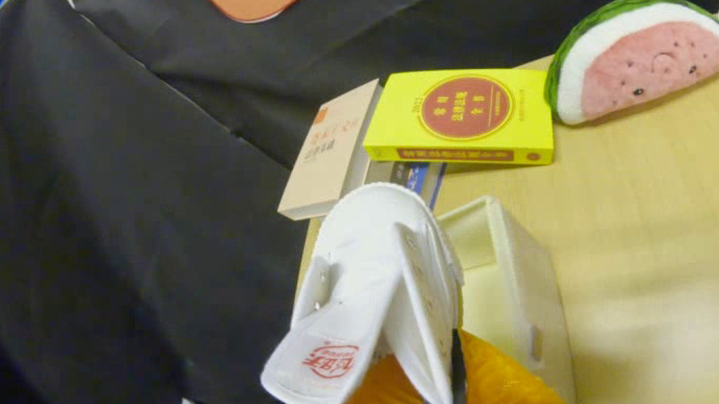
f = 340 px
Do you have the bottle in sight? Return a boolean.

false

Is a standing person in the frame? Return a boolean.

false

Point to the open storage box.

x=513, y=278

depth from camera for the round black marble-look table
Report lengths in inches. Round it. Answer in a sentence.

I don't see the round black marble-look table anywhere in the frame.

